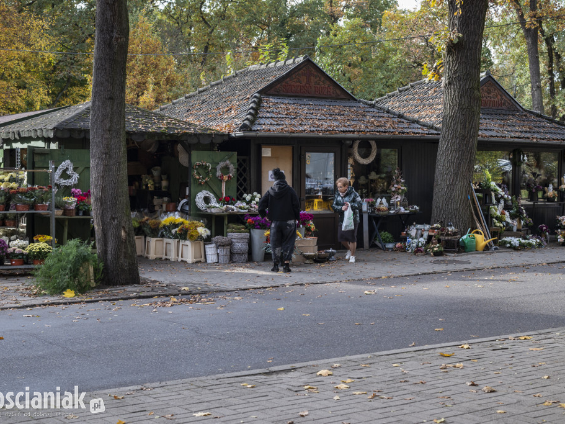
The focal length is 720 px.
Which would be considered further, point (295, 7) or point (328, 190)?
point (295, 7)

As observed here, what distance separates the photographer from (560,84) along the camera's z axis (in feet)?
123

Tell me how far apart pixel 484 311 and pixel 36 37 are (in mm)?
29931

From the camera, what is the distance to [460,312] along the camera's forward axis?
32.3ft

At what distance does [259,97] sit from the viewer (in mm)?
18867

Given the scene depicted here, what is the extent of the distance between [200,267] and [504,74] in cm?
6521

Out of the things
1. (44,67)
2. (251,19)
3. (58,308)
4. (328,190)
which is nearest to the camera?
(58,308)

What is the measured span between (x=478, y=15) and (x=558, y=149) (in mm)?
6858

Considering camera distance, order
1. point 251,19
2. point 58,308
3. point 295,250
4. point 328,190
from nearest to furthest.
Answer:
point 58,308, point 295,250, point 328,190, point 251,19

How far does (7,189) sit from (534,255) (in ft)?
40.1

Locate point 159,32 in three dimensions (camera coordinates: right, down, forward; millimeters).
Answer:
(-7896, -11528, 46650)

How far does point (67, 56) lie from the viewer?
132 ft

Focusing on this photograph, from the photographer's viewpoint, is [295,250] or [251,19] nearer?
[295,250]

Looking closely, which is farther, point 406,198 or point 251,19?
point 251,19

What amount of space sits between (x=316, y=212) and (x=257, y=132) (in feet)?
9.78

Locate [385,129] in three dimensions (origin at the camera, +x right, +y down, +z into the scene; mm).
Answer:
(2673, -2142, 18769)

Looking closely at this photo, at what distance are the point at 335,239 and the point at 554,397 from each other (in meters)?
13.1

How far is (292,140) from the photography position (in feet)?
59.0

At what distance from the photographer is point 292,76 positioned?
64.5 feet

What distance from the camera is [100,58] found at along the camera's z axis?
1163 cm

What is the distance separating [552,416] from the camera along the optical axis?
5.24 metres

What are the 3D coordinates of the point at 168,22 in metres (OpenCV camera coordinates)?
(-7.59, -12.59, 48.27)

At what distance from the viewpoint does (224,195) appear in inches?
667
